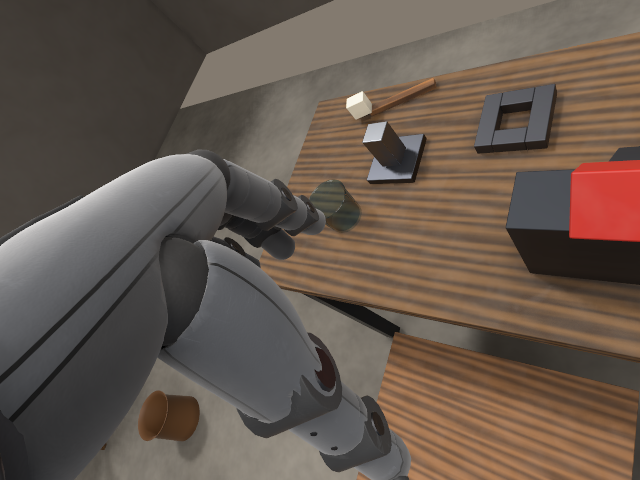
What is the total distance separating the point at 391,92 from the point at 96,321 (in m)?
1.095

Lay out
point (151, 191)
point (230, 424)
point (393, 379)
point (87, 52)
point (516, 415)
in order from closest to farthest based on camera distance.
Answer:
point (151, 191) → point (516, 415) → point (393, 379) → point (230, 424) → point (87, 52)

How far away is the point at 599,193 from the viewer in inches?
11.17

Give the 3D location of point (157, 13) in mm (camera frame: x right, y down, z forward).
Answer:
(-1531, -2133, 3678)

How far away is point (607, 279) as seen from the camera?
1.921ft

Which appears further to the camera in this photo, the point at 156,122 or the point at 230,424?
the point at 156,122

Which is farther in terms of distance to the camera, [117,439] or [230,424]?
[117,439]

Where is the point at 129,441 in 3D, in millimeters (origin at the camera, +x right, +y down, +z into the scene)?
(-1104, 1167, 2262)

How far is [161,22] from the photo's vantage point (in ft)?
12.181

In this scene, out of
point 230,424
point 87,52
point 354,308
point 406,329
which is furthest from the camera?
point 87,52

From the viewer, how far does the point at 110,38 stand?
11.094ft

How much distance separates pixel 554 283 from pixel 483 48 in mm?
1707

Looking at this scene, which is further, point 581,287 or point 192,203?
point 581,287

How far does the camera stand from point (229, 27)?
11.908ft

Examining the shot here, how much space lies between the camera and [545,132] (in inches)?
28.35

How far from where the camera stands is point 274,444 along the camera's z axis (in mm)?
1697

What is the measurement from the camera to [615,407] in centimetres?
78.7

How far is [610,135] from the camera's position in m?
0.679

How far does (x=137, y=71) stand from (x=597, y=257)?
13.081 ft

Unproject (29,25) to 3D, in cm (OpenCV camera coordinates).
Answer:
(-219.2, -161.9, 294.7)

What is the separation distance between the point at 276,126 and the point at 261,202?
106.82 inches

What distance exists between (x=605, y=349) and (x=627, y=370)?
0.767m

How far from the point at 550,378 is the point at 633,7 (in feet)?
5.274
